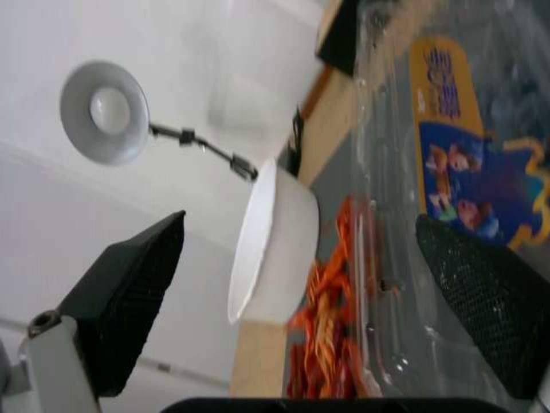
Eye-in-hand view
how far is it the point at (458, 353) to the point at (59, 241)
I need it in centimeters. Just about 125.5 cm.
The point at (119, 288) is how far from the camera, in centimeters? 7.6 cm, roughly.
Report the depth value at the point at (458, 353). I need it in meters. I'd say 0.187 m.
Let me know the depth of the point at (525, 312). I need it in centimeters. Maybe 7.0 cm.
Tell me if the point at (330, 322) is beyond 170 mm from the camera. Yes
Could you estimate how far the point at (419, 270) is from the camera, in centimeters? The camera is 23.6 cm from the point at (419, 270).
